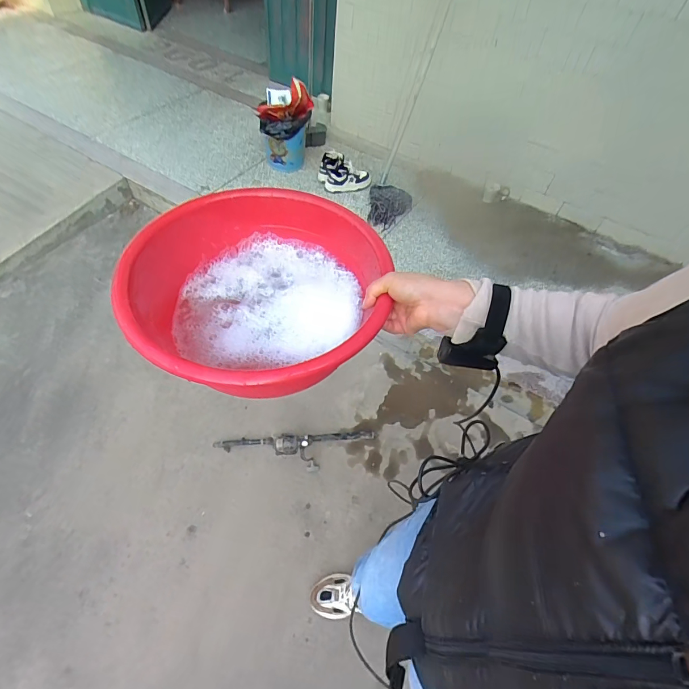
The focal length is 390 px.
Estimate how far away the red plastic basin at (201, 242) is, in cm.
54.4
